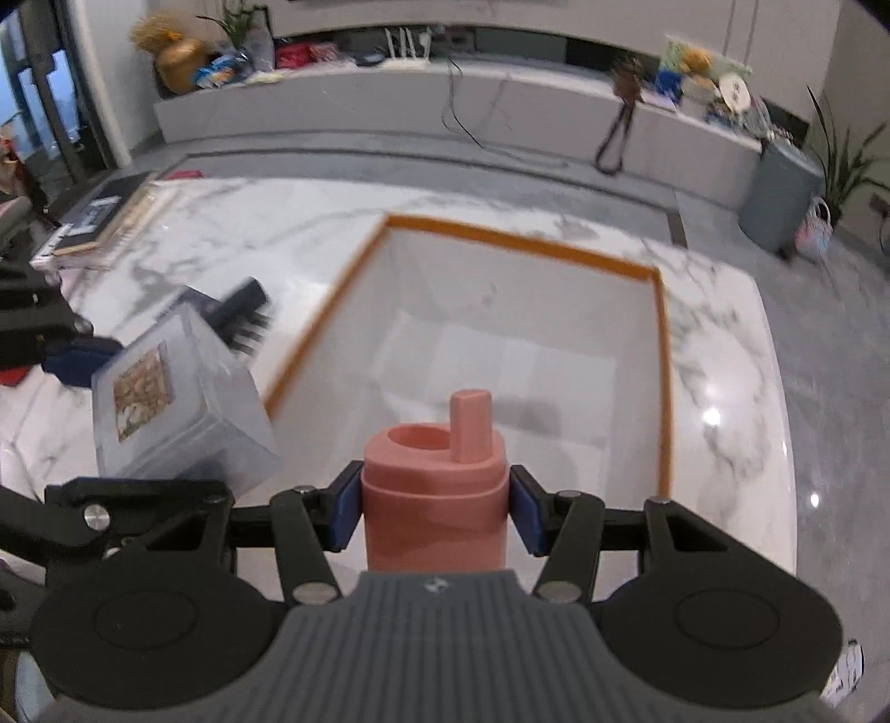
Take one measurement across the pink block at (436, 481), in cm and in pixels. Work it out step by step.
Actual size ≈ 4.3 cm
Edges: (362, 481), (508, 481)
Size in pixels = 508 − 362 = 146 px
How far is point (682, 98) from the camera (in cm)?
113.1
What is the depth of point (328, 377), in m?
0.28
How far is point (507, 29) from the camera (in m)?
1.26
